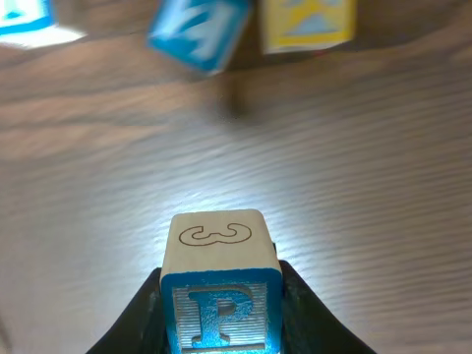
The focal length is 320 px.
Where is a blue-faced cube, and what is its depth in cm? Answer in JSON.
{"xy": [221, 271], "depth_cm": 7.5}
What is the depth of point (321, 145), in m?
0.164
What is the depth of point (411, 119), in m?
0.157
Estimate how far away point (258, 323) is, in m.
0.081
